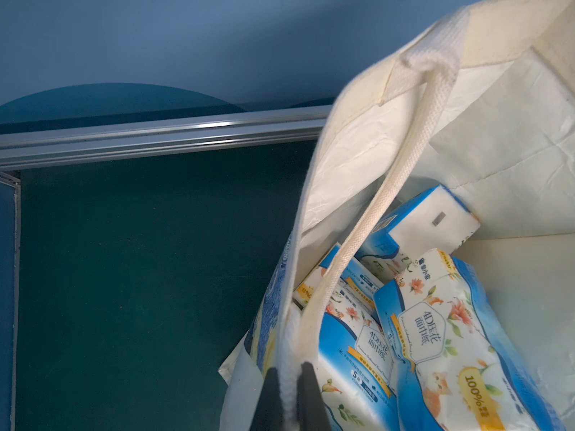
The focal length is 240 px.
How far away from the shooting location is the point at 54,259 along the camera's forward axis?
35.1cm

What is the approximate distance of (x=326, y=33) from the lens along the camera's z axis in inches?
10.81

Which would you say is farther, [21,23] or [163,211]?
[163,211]

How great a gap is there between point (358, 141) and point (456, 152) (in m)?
0.126

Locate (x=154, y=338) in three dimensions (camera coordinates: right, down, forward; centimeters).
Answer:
(-19.0, 16.5, 33.9)

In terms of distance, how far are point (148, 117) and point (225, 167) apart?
128 mm

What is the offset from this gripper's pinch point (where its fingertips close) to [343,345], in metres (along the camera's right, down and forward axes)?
(0.050, 0.056, 0.119)

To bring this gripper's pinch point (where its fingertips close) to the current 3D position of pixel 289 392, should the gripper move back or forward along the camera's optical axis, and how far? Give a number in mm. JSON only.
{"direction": "back", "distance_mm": 19}

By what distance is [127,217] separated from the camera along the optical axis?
0.367 m

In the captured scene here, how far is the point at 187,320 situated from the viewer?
346 millimetres

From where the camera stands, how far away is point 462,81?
144 mm

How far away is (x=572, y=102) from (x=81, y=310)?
0.534m

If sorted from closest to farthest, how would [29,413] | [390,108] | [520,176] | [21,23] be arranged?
[390,108]
[520,176]
[21,23]
[29,413]

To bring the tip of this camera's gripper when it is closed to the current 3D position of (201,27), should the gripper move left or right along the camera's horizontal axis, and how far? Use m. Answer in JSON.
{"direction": "left", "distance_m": 0.088}

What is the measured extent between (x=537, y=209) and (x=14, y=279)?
624mm

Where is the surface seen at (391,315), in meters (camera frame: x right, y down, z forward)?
(0.104, 0.095, 0.241)

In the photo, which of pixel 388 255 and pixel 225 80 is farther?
pixel 225 80

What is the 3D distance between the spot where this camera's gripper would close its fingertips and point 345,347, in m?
0.142

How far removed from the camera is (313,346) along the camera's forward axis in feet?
0.307

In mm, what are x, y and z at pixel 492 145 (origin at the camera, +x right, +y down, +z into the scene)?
(155, -49, 183)

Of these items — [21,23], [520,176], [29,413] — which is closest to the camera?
[520,176]

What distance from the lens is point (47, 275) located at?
1.138 ft

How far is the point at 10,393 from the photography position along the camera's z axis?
12.47 inches

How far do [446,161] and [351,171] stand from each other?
12.5cm

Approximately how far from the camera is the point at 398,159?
148 millimetres

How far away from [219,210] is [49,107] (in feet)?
0.808

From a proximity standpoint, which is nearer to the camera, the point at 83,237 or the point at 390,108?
the point at 390,108
